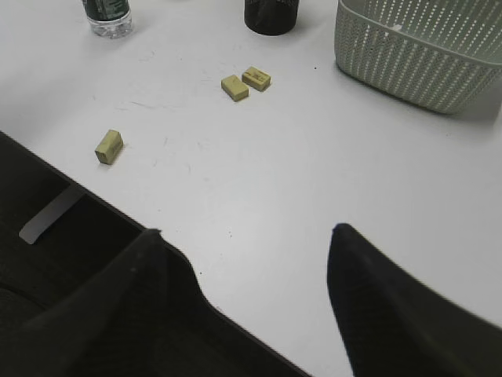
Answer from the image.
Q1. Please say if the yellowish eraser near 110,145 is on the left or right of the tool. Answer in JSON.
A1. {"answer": "left"}

